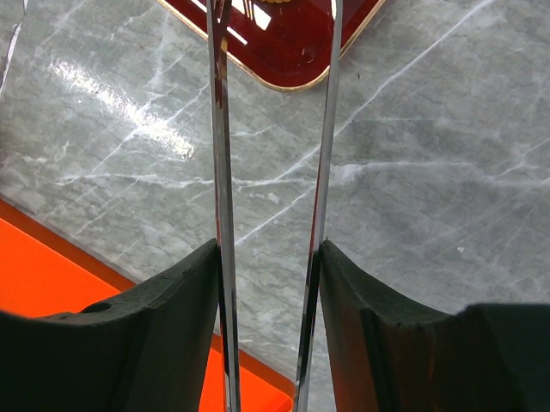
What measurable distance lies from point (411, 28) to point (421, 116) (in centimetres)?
5.2

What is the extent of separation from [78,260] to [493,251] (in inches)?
12.40

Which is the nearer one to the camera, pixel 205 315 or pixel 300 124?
pixel 205 315

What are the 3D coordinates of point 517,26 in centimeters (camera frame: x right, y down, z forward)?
(13.5, -10.2, 19.1)

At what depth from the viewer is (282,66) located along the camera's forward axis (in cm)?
20.5

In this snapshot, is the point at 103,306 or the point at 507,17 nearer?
the point at 103,306

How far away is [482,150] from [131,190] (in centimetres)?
24.6

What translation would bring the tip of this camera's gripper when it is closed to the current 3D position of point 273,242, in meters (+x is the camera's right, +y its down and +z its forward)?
(-0.001, 0.010, 0.106)

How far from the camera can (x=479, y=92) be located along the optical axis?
205 mm

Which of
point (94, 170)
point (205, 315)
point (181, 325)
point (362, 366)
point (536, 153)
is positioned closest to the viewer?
point (362, 366)

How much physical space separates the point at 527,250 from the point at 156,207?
27.2 centimetres

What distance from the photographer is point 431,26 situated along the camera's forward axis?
0.195 metres

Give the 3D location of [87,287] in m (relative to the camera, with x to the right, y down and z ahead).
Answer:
(-0.165, 0.071, 0.285)

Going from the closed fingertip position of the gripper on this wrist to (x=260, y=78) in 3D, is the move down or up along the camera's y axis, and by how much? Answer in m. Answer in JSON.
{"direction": "up", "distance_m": 0.092}

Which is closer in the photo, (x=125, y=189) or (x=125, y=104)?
(x=125, y=104)

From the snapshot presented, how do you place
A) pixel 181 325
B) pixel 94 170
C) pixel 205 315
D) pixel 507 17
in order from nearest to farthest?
1. pixel 181 325
2. pixel 205 315
3. pixel 507 17
4. pixel 94 170

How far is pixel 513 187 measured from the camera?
0.224m

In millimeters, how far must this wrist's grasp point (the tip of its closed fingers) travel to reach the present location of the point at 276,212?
98

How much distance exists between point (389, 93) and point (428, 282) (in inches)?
5.69

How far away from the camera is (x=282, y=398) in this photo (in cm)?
31.2

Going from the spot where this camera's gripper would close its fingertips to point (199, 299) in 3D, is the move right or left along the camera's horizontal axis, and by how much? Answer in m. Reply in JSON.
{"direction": "left", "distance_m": 0.021}

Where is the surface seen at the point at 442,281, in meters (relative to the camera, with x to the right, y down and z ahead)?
(0.122, 0.058, 0.255)

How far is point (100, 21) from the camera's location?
0.687 feet

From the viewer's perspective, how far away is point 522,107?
0.677 ft

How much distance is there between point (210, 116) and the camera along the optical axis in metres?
0.225

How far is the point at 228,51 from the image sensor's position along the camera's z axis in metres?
0.201

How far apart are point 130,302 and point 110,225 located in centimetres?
20.8
